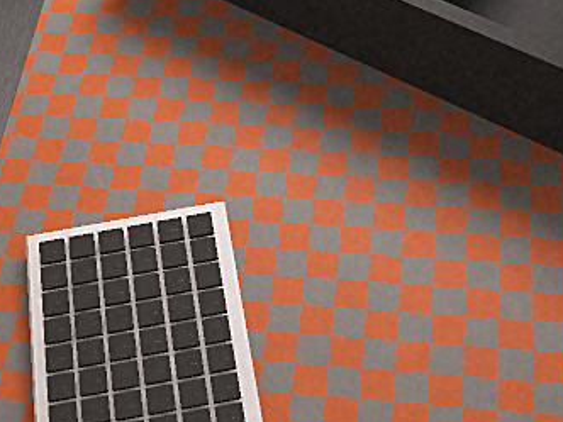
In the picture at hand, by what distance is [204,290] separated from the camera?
62.1 centimetres

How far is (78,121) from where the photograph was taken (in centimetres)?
72.0

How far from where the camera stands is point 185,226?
0.648 m

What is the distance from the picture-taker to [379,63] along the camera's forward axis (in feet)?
2.364

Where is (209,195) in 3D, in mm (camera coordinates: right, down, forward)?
(-48, -10, 678)

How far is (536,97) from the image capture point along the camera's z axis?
0.652 metres

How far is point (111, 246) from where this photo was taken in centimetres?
64.0

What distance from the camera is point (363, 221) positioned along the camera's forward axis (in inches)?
25.95

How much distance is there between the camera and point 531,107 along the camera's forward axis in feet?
2.171

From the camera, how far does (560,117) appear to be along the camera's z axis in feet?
2.142
